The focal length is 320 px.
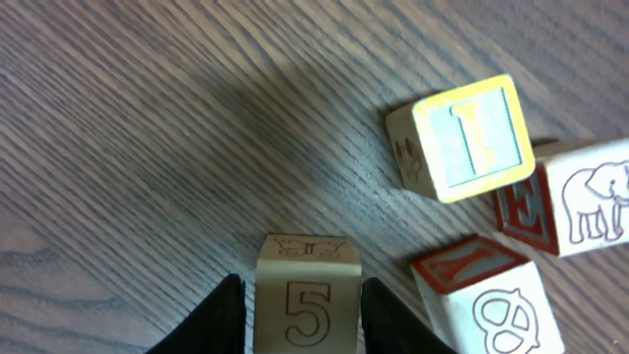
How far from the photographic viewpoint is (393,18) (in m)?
0.115

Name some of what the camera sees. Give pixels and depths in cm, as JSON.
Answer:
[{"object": "elephant cube", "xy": [590, 201], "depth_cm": 9.0}, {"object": "pretzel cube", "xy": [491, 305], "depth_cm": 9.1}, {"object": "yellow-framed cube", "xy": [472, 138], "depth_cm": 8.8}]

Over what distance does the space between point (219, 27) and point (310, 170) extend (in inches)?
2.39

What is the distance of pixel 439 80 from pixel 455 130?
0.037 metres

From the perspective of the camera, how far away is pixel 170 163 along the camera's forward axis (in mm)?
117

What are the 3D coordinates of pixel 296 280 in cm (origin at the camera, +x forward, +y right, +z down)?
(8.7, -0.4, 2.9)

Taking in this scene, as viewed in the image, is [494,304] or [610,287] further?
[610,287]

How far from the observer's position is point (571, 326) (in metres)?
0.124

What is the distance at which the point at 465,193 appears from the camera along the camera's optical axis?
89mm

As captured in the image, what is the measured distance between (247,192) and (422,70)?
78 mm

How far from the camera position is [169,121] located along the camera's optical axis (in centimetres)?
11.5

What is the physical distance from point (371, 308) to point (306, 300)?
18 millimetres

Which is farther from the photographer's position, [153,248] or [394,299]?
[153,248]

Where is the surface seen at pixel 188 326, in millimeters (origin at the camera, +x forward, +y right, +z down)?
(65, -25, 31)

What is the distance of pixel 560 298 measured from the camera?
0.123 m

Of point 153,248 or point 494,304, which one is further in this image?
point 153,248

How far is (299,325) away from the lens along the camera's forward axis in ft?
0.290

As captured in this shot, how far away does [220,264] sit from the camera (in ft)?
0.392
